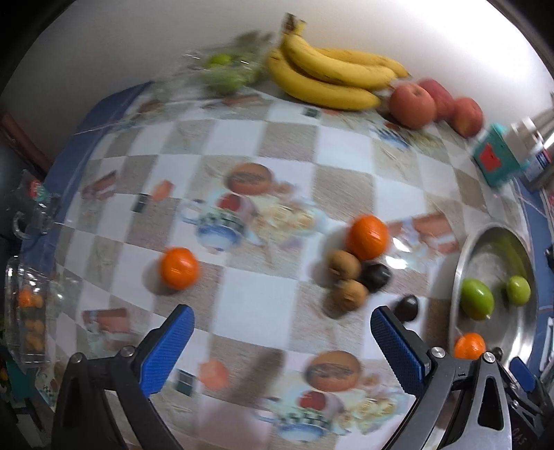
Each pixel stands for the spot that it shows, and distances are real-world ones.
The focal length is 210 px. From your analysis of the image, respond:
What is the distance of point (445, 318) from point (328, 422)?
15.5 cm

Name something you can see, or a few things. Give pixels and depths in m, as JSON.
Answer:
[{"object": "pan", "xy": [462, 263], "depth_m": 0.147}, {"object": "table", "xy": [252, 297], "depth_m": 0.179}]

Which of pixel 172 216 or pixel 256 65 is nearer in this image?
pixel 172 216

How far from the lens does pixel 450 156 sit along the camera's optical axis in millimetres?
223

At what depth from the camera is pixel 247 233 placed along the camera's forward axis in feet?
0.645

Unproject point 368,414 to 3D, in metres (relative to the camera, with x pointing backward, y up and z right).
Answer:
(-0.139, -0.160, 0.082)

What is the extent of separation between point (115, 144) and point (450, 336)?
509 millimetres

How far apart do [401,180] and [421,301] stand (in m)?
0.135

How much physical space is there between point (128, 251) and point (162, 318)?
0.088 metres

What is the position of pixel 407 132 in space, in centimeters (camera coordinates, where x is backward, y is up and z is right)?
(-23.5, 15.9, 18.2)

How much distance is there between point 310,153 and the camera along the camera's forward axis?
220mm

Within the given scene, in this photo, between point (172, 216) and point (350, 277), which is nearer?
point (350, 277)

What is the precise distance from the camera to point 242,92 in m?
0.270

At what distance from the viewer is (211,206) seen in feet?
0.678

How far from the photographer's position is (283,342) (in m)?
0.166

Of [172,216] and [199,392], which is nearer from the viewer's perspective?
[199,392]

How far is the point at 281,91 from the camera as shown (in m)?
0.267

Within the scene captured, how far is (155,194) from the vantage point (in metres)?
0.215
